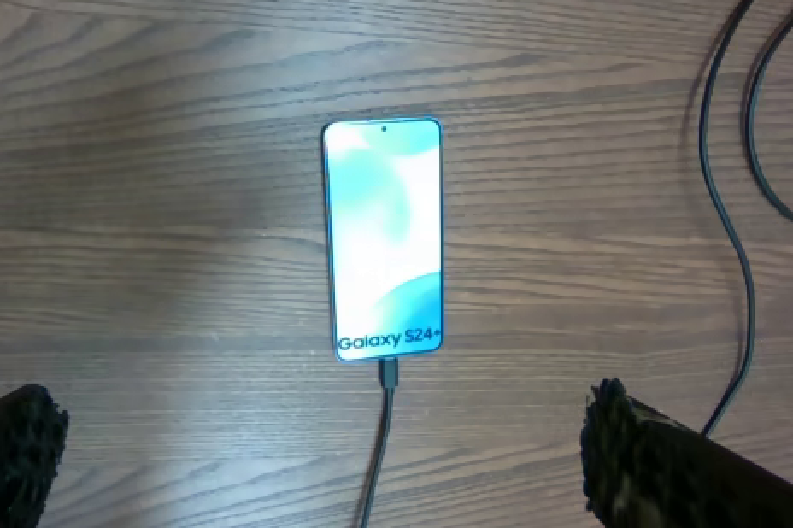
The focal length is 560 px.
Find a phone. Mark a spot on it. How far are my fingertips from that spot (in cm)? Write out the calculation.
Where the fingertips would meet: pixel (324, 417), depth ≈ 9.5 cm
Phone: pixel (383, 152), depth ≈ 34.5 cm
Ahead = object depth − fingertip depth = 34.5 − 9.5 = 25.0 cm
Right of the fingertips ≈ 3.4 cm
Down from the fingertips ≈ -7.6 cm
Distance = √(ahead² + right² + down²) = √(25.0² + 3.4² + (-7.6)²) = 26.3 cm
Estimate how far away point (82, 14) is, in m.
0.31
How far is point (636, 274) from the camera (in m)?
0.41
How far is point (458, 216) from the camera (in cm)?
37.2
